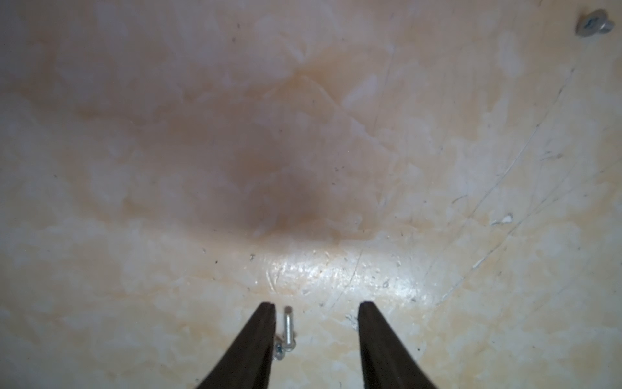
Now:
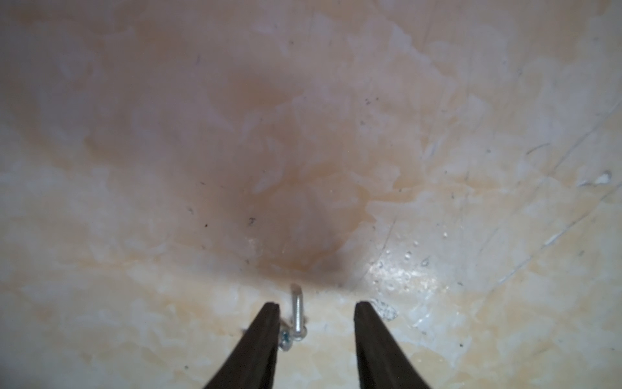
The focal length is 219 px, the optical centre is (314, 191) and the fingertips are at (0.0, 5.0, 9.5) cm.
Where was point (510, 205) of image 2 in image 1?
[444, 240]
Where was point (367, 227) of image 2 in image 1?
[341, 259]
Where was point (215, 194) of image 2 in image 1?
[224, 238]
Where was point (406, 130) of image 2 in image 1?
[364, 188]
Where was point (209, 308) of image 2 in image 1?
[217, 328]
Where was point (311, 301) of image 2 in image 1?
[299, 319]
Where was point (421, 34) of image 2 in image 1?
[372, 124]
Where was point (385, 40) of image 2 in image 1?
[346, 128]
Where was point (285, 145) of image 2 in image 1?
[277, 200]
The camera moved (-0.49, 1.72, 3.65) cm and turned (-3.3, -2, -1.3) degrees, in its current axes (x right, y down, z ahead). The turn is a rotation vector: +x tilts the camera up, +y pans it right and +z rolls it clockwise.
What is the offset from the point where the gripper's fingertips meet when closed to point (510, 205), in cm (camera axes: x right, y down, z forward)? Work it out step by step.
Same point in image 1: (444, 240)
Lens distortion: small
Without the rotation = (444, 240) rotated by (3.3, 2, 1.3) degrees = (452, 231)
Shift in x = 452 - 510 = -58 px
Pixels from centre = 452 - 314 = 138 px
Depth = (focal length * move right - pixels from centre * move ahead) / shift = (219 * (-0.49) - 138 * 3.65) / (-58) = (-107.31 - 503.7) / (-58) = -611.01 / (-58) = 10.5 cm
Right of the camera = (x - centre x) * depth / focal length = (510 - 314) * 10.5 / 219 = 9.4 cm
Down from the camera = (y - centre y) * depth / focal length = (205 - 191) * 10.5 / 219 = 0.7 cm
From the fingertips = (right, down, depth) - fingertips = (9.4, 0.7, 10.5) - (0.0, 5.0, 9.5) = (9.4, -4.3, 1.0) cm
Would closing now pinch that exact spot? no
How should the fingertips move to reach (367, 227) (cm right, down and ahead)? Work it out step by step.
Same point in image 1: (341, 259)
Lens distortion: small
Without the rotation = (341, 259) rotated by (3.3, 2, 1.3) degrees = (347, 246)
Shift in x = 347 - 367 = -20 px
Pixels from centre = 347 - 314 = 33 px
Depth = (focal length * move right - pixels from centre * move ahead) / shift = (219 * (-0.49) - 33 * 3.65) / (-20) = (-107.31 - 120.45) / (-20) = -227.76 / (-20) = 11.4 cm
Right of the camera: about 2.8 cm
Down from the camera: about 1.7 cm
From the fingertips = (right, down, depth) - fingertips = (2.8, 1.7, 11.4) - (0.0, 5.0, 9.5) = (2.8, -3.3, 1.9) cm
Would closing now pinch that exact spot? no
